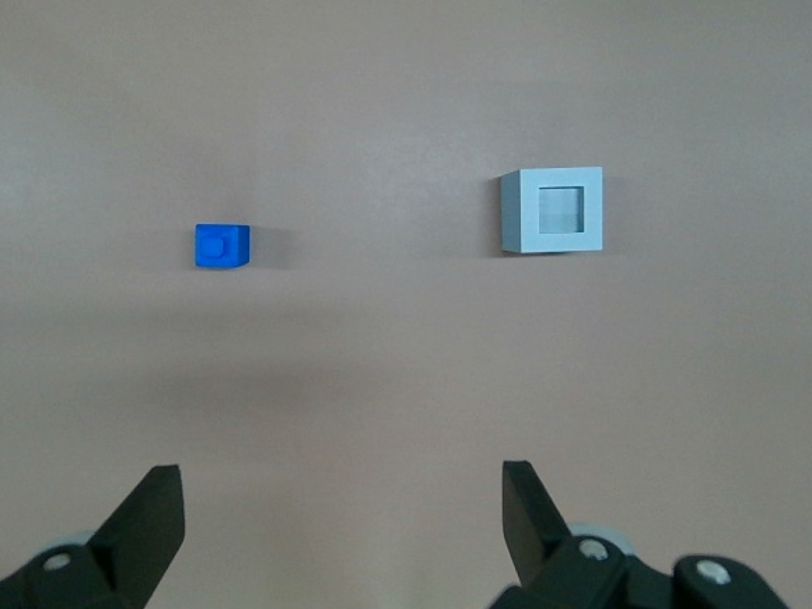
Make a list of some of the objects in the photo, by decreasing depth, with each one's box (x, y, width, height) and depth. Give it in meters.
- light blue square block: [501, 167, 102, 86], 0.583 m
- small blue block: [195, 224, 56, 45], 0.577 m

